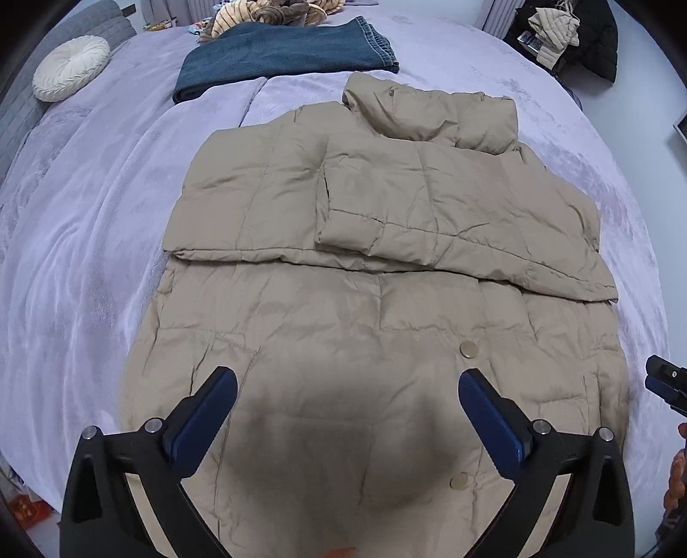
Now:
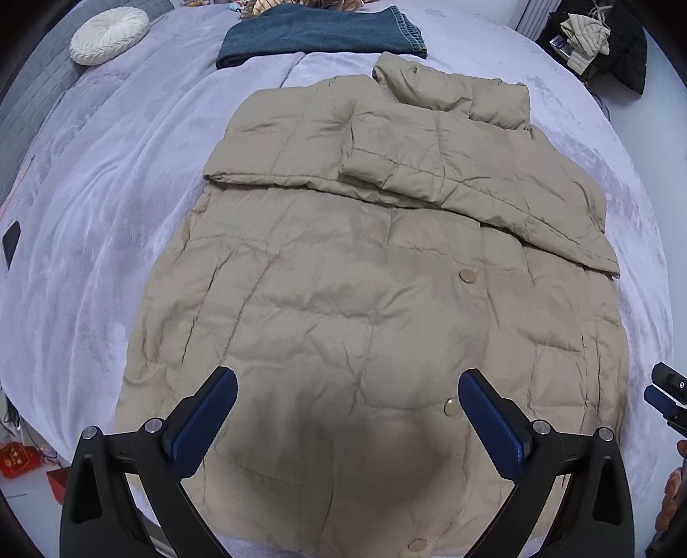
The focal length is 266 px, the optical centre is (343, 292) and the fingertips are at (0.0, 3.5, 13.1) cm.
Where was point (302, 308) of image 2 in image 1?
[294, 413]
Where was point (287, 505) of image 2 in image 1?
out of view
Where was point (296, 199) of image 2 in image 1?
[270, 278]
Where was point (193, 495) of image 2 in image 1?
out of view
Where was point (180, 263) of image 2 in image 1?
[154, 362]
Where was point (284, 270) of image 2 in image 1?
[267, 371]
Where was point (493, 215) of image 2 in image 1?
[493, 269]
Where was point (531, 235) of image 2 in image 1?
[532, 283]
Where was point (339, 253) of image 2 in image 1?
[328, 351]
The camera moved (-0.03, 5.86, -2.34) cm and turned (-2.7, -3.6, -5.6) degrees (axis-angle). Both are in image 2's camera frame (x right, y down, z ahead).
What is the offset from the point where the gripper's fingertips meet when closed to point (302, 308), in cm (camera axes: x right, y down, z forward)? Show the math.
In image 1: (294, 413)
Lens distortion: too large to triangulate
Depth by eye ≈ 19.2 cm
Right of the camera = (x − centre x) × depth / focal length = (302 − 343) × 19.2 / 266 = -3.0 cm
Down from the camera = (y − centre y) × depth / focal length = (308 − 292) × 19.2 / 266 = 1.2 cm
From the fingertips = (right, down, depth) − fingertips = (-3.0, 1.2, 19.2) − (0.0, 3.5, 13.1) = (-3.0, -2.3, 6.1) cm
Would the fingertips close on that exact spot? no
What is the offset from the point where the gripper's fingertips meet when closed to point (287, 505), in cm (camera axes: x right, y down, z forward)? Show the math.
In image 1: out of view, so can't triangulate
Depth by eye ≈ 14.6 cm
Right of the camera ≈ -4.1 cm
Down from the camera ≈ 15.8 cm
From the fingertips = (right, down, depth) − fingertips = (-4.1, 15.8, 14.6) − (0.0, 3.5, 13.1) = (-4.1, 12.3, 1.5) cm
Would the fingertips close on that exact spot? no
